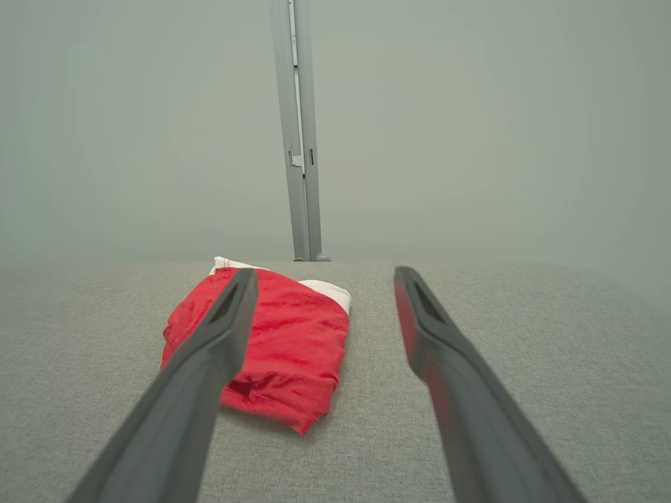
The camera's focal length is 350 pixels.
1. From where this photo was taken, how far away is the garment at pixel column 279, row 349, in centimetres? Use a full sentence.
Looking through the camera, the garment at pixel column 279, row 349 is about 28.6 centimetres away.
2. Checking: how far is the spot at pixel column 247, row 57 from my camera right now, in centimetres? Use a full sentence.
The estimated depth of the spot at pixel column 247, row 57 from the camera is 70.8 centimetres.
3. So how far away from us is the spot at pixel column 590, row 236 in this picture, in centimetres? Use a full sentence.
Measured from the camera, the spot at pixel column 590, row 236 is 80.6 centimetres away.
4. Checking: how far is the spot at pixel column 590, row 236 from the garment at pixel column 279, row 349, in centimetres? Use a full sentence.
A straight line from the spot at pixel column 590, row 236 to the garment at pixel column 279, row 349 would be 81.9 centimetres long.
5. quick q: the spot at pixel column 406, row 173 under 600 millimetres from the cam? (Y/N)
N
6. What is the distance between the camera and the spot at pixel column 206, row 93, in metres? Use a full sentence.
The z-distance from the camera to the spot at pixel column 206, row 93 is 0.740 metres.
